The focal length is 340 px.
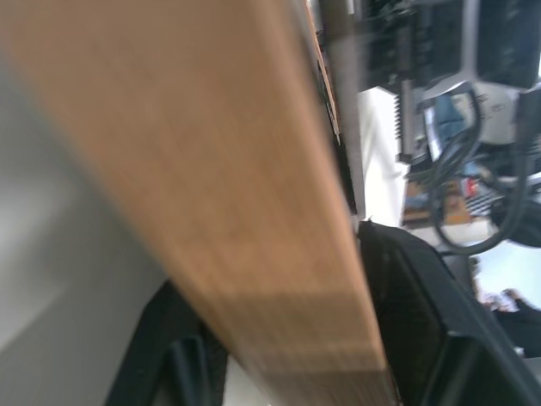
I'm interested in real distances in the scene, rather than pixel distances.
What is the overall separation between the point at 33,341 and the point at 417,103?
17.7 cm

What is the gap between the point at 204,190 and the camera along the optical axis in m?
0.056

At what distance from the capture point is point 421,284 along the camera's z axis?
6.2 cm

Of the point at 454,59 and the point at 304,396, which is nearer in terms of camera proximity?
the point at 304,396

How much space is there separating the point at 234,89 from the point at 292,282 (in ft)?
0.103

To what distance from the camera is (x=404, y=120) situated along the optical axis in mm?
179

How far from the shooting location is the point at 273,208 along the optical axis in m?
0.055

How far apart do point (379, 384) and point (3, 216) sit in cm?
8.3

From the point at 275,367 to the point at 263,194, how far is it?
0.108ft

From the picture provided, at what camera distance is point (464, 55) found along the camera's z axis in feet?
0.480

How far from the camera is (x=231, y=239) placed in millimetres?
57

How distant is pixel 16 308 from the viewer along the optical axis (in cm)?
7.0

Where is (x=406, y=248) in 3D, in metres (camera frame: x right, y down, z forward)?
(0.029, 0.010, 0.072)

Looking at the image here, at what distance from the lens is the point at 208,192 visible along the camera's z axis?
5.6cm

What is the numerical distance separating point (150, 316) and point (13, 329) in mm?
30

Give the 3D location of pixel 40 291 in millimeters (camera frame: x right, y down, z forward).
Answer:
(-51, 20, 74)

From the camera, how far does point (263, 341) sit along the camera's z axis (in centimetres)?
6.0

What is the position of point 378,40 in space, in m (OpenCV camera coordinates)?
(0.050, -0.076, 0.156)

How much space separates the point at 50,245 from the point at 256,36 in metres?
0.067

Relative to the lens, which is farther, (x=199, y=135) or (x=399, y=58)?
(x=399, y=58)

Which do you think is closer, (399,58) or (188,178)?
(188,178)
